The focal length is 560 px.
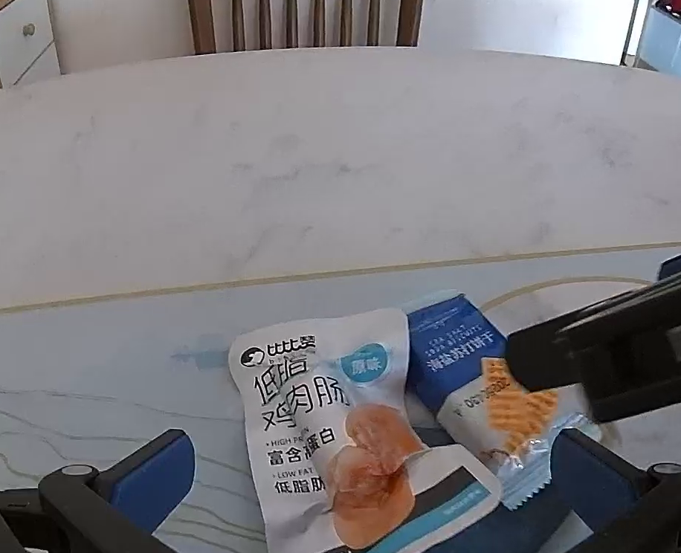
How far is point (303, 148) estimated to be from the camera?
0.346m

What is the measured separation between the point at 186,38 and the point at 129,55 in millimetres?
124

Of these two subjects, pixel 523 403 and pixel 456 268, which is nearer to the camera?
pixel 523 403

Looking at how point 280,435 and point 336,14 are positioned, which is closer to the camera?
point 280,435

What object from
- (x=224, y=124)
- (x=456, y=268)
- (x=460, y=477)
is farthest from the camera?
(x=224, y=124)

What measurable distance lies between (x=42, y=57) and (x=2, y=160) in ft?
2.341

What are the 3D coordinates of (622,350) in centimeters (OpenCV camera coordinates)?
(5.5, 1.4, 9.8)

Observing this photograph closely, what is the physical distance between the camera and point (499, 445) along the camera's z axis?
177 millimetres

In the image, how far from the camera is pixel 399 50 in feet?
1.586

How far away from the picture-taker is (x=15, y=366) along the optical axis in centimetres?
21.4

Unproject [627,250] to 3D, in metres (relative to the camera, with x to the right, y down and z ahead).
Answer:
(0.159, -0.016, 0.280)

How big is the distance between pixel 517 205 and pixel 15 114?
0.400 meters

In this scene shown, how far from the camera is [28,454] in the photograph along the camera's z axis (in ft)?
0.600

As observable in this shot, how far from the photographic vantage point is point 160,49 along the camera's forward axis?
1.033m

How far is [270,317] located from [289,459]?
2.97 inches

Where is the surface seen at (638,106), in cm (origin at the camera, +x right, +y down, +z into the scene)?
(26.5, -15.6, 43.3)

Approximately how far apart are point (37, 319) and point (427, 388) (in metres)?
0.180

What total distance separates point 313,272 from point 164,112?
0.209 meters

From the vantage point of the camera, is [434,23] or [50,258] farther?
[434,23]

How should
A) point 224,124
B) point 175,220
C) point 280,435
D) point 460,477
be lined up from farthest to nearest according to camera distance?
point 224,124, point 175,220, point 280,435, point 460,477

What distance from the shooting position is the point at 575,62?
1.649 ft

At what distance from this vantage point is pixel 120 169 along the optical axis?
0.330 metres

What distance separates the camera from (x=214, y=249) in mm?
272
